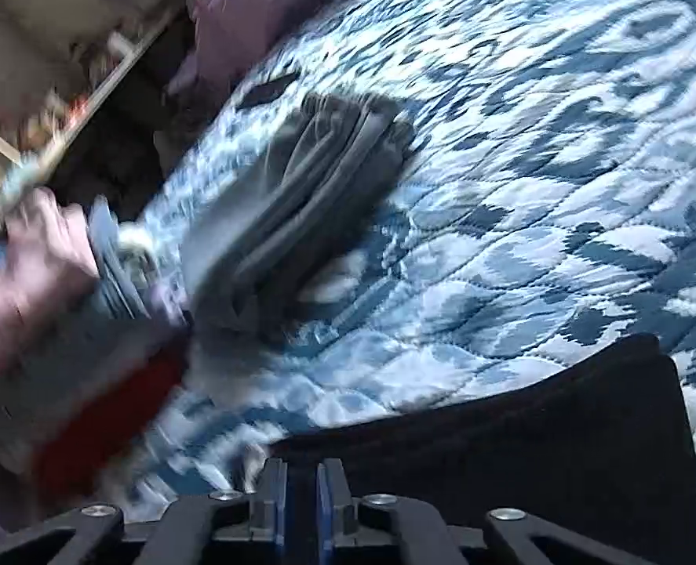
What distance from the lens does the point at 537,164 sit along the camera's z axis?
1.222 feet

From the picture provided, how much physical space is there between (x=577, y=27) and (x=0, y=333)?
560mm

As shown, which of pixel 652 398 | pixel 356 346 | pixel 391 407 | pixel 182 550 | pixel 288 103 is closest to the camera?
pixel 182 550

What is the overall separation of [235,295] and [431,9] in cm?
50.4

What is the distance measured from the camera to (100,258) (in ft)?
1.574

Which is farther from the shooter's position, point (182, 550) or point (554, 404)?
point (554, 404)

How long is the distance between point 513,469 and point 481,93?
0.345 m

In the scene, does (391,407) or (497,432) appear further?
(391,407)

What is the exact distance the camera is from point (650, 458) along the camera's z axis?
194 millimetres

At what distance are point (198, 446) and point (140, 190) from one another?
1.937 metres

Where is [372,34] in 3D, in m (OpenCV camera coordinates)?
(0.040, -0.366, 0.805)

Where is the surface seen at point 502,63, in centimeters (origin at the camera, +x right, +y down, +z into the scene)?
(13.9, -19.6, 48.3)

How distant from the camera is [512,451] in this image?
9.16 inches

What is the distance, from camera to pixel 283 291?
0.468m

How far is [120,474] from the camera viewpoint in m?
0.482

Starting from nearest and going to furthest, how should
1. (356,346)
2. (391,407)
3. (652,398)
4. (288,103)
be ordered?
(652,398) < (391,407) < (356,346) < (288,103)

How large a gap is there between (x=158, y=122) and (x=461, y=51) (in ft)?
4.756

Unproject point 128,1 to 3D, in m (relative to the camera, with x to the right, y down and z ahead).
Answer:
(-0.697, -0.943, 1.671)

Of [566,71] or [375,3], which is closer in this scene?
[566,71]

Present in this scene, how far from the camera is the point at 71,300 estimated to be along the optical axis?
0.457 metres

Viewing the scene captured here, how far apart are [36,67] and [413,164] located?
80.13 inches

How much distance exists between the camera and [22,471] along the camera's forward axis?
1.615ft

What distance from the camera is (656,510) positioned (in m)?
0.181
